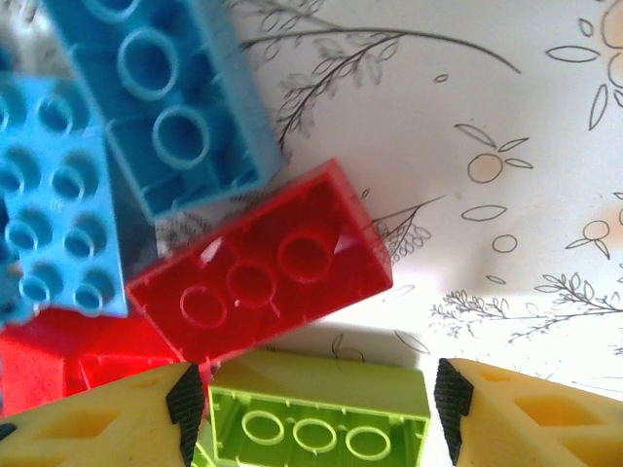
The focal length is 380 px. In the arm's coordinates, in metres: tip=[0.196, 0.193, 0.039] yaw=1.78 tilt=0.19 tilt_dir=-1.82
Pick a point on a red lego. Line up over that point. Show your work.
Red lego: at (258, 278)
Going straight down, the gripper lands at: (333, 311)
Error right in the image ≈ -0.017 m
Error up in the image ≈ 0.021 m
Image right, in the arm's axes = (cos(yaw), sin(yaw)) = (cos(1.78), sin(1.78)) = (-0.208, 0.978)
Image up, in the arm's axes = (-sin(yaw), cos(yaw)) = (-0.978, -0.208)
Move = error right * image right + error up * image up = -0.017 * (-0.208, 0.978) + 0.021 * (-0.978, -0.208) = (-0.017, -0.021) m
Goal = tip + move = (0.196, 0.193) + (-0.017, -0.021) = (0.179, 0.172) m
Distance to move = sqrt((-0.017)^2 + (-0.021)^2) = 0.027 m
Already lined up (within 0.02 m)? 0.027 >= 0.02, so no
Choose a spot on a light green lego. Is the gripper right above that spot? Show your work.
Light green lego: at (311, 428)
Going straight down, the gripper lands at: (333, 311)
Error right in the image ≈ -0.005 m
Error up in the image ≈ -0.032 m
Image right, in the arm's axes = (cos(yaw), sin(yaw)) = (cos(1.78), sin(1.78)) = (-0.208, 0.978)
Image up, in the arm's axes = (-sin(yaw), cos(yaw)) = (-0.978, -0.208)
Move = error right * image right + error up * image up = -0.005 * (-0.208, 0.978) + (-0.032) * (-0.978, -0.208) = (0.032, 0.002) m
Goal = tip + move = (0.196, 0.193) + (0.032, 0.002) = (0.228, 0.195) m
Distance to move = sqrt(0.032^2 + 0.002^2) = 0.032 m
Lined up (within 0.02 m)? 0.032 >= 0.02, so no
